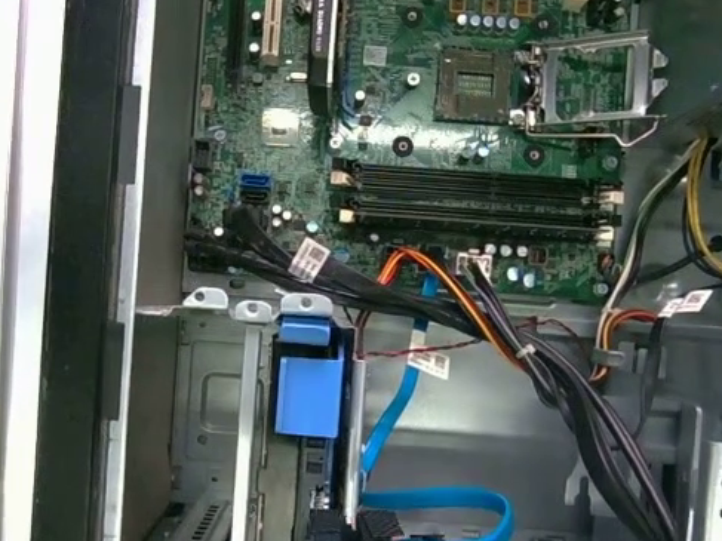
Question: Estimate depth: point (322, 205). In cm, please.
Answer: I'd estimate 33.9 centimeters.

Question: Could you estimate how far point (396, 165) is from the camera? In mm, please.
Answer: Looks like 343 millimeters.

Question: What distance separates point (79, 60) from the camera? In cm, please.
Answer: The camera is 18.0 centimeters from point (79, 60).

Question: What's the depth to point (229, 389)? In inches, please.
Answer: 13.6 inches.

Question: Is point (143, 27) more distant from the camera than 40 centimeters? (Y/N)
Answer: N

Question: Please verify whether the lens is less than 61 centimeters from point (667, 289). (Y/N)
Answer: Y

